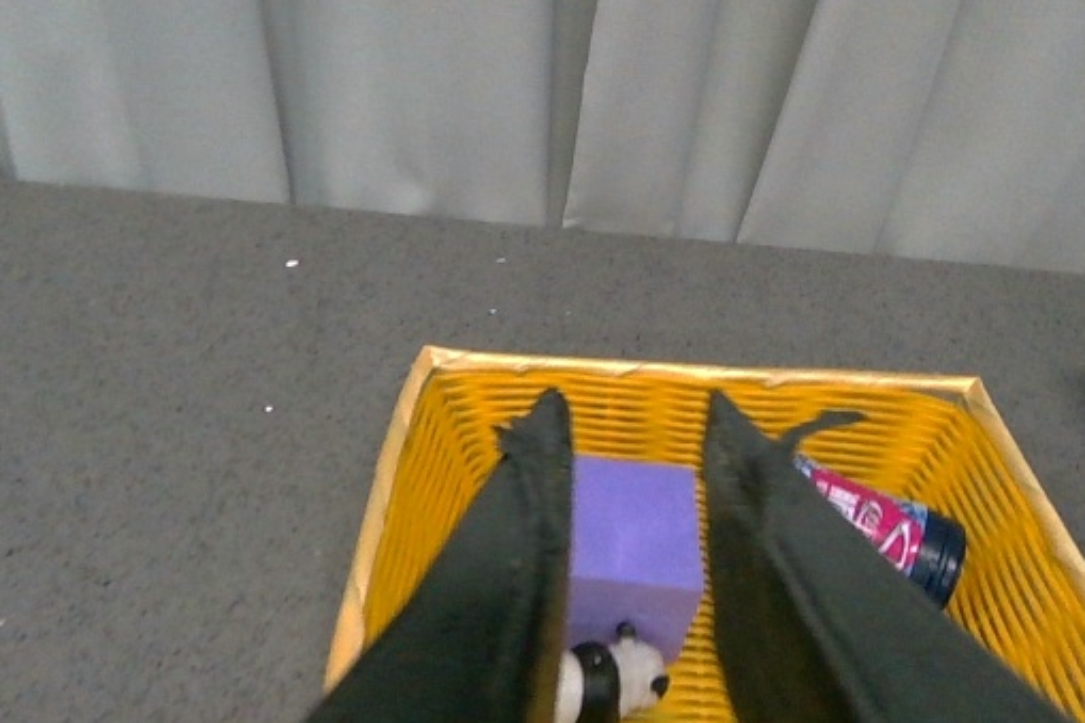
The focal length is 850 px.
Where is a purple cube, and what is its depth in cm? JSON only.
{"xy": [638, 547], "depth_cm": 32.9}
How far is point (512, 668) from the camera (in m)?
0.06
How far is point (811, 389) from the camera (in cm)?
41.7
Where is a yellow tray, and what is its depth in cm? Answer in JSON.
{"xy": [932, 444], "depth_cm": 41.9}
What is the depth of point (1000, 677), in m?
0.06
